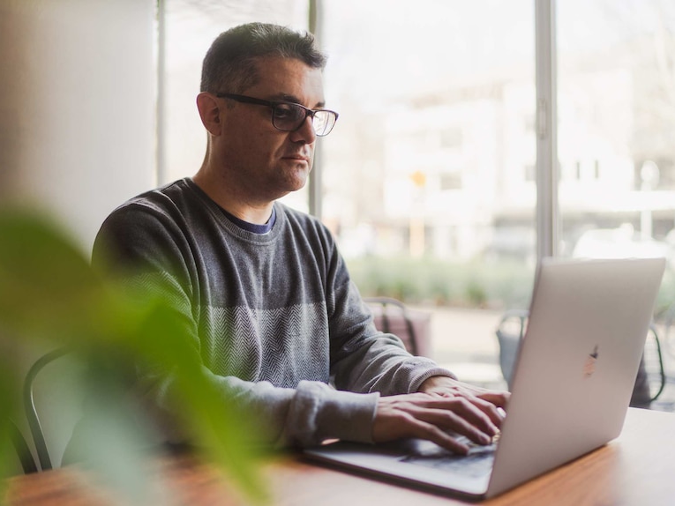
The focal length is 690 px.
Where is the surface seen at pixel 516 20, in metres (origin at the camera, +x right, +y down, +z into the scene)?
(0.71, -0.93, 2.75)

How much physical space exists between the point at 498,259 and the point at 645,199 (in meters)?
0.64

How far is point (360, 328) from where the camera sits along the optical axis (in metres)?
1.59

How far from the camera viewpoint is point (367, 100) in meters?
3.26

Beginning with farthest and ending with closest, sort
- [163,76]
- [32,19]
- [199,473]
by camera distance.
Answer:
[163,76] > [32,19] > [199,473]

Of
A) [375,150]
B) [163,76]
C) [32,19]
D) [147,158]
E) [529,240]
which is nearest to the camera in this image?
[32,19]

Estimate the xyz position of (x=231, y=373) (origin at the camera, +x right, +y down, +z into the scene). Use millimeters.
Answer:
(-215, 244, 1393)

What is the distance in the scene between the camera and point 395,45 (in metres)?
3.15

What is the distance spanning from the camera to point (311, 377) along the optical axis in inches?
61.2

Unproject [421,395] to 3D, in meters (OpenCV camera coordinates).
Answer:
(0.12, 0.21, 1.02)

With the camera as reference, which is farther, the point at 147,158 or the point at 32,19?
the point at 147,158

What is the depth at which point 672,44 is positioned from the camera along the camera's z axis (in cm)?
245

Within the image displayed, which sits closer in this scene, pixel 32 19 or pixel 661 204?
pixel 32 19

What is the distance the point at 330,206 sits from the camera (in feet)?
10.8

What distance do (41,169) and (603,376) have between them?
1.43 m

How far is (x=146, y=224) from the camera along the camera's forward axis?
4.26 ft

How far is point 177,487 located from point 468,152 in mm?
2457

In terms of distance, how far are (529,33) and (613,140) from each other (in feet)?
1.71

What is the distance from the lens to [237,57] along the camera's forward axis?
155 cm

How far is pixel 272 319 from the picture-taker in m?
1.52

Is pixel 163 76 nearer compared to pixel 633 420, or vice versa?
pixel 633 420

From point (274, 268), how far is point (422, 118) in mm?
1804

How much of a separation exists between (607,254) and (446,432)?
6.18 ft
